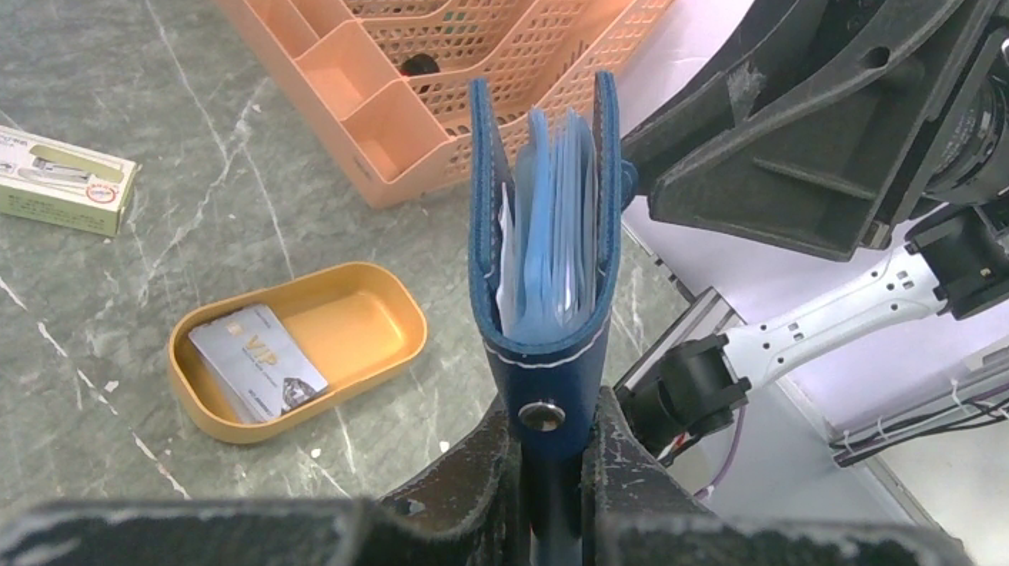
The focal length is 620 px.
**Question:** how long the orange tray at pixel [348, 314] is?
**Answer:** That's around 19.7 cm.

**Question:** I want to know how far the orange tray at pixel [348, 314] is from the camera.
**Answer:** Roughly 55.0 cm.

